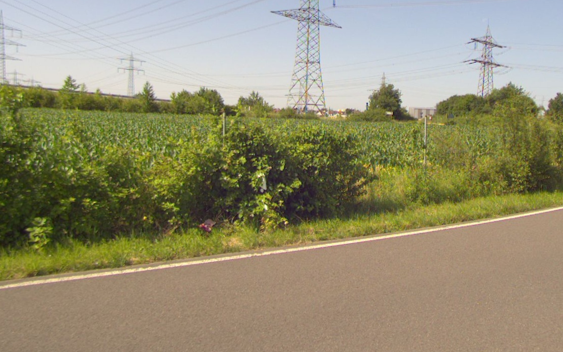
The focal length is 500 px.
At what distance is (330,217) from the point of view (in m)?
8.85

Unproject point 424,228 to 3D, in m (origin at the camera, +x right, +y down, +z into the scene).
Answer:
(2.42, 0.85, 8.42)

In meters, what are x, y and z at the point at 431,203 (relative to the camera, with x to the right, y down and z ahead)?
(3.19, 0.56, 10.50)

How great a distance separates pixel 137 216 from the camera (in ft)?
25.1

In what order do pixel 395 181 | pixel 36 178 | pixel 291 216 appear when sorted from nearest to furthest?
pixel 36 178, pixel 291 216, pixel 395 181

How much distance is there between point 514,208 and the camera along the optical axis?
35.2ft

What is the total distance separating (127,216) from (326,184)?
3910 millimetres

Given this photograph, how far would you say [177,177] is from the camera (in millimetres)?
7914

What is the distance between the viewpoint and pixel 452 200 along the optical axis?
37.2 feet

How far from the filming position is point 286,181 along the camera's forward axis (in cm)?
876

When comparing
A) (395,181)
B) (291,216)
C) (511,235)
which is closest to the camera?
(511,235)

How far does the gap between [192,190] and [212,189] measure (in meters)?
0.39

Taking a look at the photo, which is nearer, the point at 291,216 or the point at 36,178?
the point at 36,178

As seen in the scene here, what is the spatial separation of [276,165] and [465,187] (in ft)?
19.4

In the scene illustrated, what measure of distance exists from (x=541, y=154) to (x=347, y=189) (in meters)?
6.95

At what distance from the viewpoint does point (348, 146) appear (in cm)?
991

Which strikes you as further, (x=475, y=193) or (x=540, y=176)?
(x=540, y=176)

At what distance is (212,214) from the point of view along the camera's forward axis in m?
8.59

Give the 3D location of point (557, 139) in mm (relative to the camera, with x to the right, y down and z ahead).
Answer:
(8815, -1097, 15500)

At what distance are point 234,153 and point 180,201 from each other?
1192mm

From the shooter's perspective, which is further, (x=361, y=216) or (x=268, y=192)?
(x=361, y=216)

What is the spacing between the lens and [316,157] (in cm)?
894

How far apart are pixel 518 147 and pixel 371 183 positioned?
5016mm
